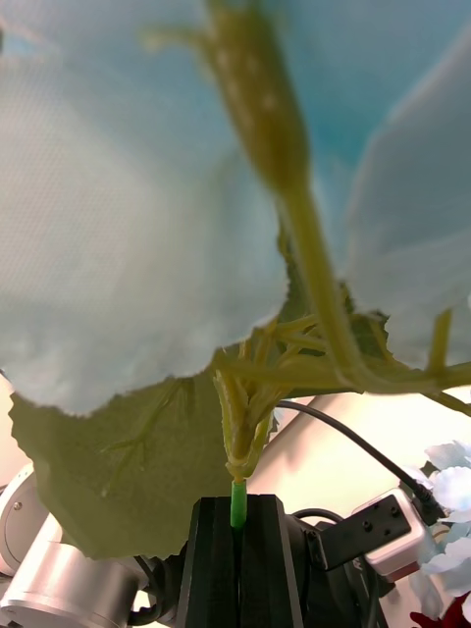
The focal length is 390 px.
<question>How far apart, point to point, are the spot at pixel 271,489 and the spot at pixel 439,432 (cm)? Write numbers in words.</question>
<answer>twenty-four centimetres</answer>
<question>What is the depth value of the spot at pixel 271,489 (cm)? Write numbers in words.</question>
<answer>fifty-four centimetres</answer>
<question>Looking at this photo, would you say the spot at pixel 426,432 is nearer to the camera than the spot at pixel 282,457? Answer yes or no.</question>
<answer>yes</answer>
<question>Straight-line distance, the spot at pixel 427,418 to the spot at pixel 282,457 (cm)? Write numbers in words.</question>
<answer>twenty-three centimetres</answer>
